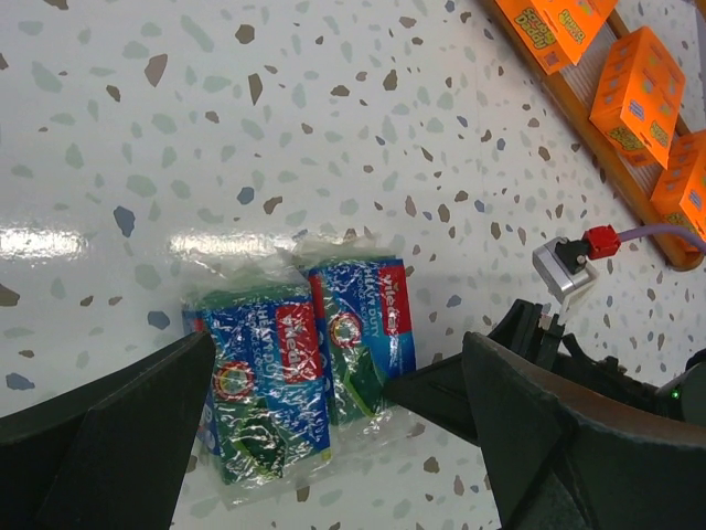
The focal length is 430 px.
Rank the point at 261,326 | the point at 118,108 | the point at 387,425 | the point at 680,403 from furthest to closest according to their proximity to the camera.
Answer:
the point at 387,425 > the point at 118,108 > the point at 261,326 > the point at 680,403

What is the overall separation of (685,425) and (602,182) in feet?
1.886

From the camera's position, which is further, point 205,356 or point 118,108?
point 118,108

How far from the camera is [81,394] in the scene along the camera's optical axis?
8.9 centimetres

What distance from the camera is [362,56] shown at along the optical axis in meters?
0.402

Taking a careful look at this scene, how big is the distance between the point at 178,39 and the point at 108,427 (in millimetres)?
331

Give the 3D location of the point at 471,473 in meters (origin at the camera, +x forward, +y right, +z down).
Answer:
(0.423, 0.110, 0.203)

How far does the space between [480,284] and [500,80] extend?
0.236 m

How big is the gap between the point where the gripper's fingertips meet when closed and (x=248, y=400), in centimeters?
14.8

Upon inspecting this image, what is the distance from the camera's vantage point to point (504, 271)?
46.5 centimetres

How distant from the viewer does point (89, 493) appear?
7.7 centimetres

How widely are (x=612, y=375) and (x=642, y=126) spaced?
36.1 centimetres

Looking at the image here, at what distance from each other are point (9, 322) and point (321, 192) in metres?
0.236

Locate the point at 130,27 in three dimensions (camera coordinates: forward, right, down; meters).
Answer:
(0.311, -0.168, -0.176)

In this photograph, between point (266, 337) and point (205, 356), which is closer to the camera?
point (205, 356)

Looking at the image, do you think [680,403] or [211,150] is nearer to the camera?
[680,403]

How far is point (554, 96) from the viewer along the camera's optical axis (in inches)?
19.89

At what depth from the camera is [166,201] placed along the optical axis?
0.313 meters

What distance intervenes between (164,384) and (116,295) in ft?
0.723

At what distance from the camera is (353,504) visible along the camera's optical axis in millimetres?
362

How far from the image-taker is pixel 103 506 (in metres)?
0.081

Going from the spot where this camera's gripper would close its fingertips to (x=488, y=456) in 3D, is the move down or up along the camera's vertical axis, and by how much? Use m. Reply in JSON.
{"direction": "down", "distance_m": 0.029}

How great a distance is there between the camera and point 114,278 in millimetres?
294

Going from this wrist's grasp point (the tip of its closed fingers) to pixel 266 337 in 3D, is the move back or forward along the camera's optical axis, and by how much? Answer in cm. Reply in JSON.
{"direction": "forward", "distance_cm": 12.8}

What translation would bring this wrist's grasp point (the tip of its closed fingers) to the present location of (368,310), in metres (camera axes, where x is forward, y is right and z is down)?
(0.166, 0.015, 0.006)

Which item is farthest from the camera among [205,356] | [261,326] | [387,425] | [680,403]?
[387,425]

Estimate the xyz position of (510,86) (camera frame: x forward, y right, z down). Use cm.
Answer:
(49.3, 17.3, -21.0)
